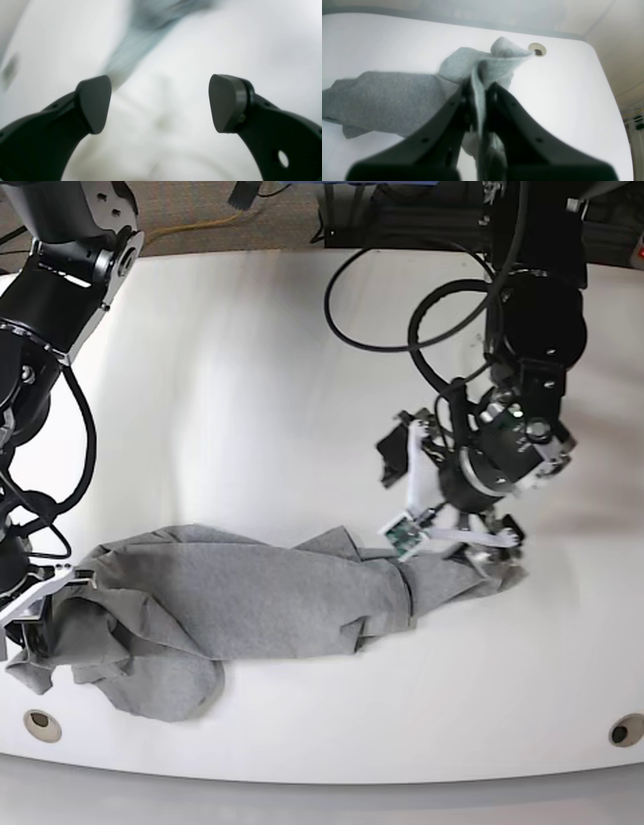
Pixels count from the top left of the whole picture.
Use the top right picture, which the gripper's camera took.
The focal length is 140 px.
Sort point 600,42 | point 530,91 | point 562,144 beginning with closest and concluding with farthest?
point 562,144 → point 530,91 → point 600,42

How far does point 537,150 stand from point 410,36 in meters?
0.545

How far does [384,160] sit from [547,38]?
0.616 meters

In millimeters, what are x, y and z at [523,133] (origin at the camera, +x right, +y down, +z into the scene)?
(18, 19, 63)

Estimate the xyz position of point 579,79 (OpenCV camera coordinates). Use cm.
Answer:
(32.1, -3.7, 45.7)

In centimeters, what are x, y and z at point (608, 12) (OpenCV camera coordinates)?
(45.5, -28.3, 49.0)

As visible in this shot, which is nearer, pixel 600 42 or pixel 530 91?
pixel 530 91

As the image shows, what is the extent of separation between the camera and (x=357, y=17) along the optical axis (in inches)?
19.42

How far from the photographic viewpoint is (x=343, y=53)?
1.372 feet

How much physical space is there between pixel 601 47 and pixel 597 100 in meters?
0.348

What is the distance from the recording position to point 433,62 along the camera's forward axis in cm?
43.3

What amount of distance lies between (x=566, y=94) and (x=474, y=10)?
1.428 feet

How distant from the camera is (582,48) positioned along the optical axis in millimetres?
535

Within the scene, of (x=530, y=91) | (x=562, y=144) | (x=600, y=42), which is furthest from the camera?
(x=600, y=42)

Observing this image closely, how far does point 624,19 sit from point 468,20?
23.22 inches

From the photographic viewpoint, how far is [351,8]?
0.517 metres

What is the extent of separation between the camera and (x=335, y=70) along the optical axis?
38.8 cm

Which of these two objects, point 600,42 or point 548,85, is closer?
point 548,85

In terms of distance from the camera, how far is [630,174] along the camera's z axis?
0.333 metres

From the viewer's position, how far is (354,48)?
430 mm

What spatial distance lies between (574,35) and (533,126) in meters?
0.669

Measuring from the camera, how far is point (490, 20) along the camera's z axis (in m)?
0.545
